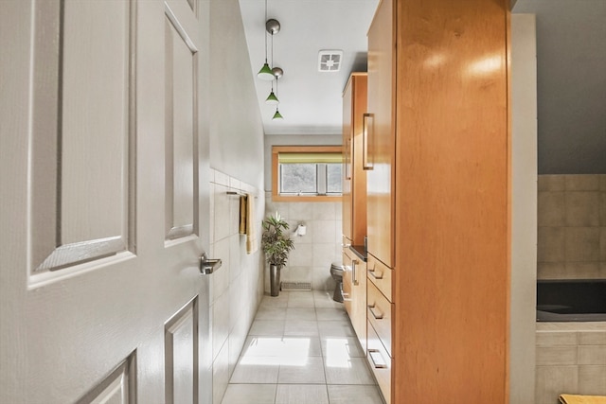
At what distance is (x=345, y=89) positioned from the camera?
3381mm

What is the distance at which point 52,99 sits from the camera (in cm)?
41

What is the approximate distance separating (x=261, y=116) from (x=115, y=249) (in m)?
3.84

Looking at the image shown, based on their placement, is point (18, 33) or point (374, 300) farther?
point (374, 300)

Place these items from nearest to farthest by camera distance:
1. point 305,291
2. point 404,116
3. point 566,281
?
point 404,116 → point 566,281 → point 305,291

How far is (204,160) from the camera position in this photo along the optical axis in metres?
1.03

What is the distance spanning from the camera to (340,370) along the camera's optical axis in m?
2.29

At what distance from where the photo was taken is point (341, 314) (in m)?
3.50

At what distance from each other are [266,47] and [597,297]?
10.8 feet

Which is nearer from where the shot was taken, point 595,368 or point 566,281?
point 595,368

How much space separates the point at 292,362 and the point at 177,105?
7.12ft

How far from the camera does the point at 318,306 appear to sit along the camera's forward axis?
149 inches

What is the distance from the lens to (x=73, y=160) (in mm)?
443

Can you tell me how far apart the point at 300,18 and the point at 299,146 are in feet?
7.27

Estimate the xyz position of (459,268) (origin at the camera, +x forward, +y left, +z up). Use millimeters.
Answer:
(1555, -770, -326)

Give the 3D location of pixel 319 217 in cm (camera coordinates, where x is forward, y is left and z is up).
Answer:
(461, -24, -22)

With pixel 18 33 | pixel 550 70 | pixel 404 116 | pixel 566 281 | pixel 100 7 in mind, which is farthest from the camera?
pixel 566 281

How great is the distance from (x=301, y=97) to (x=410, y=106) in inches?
91.5

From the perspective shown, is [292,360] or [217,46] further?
[292,360]

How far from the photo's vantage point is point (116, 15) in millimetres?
551

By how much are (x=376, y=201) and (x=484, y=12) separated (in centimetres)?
109

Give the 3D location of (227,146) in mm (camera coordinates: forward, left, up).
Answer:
(2098, 499, 370)

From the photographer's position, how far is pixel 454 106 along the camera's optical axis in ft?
5.09
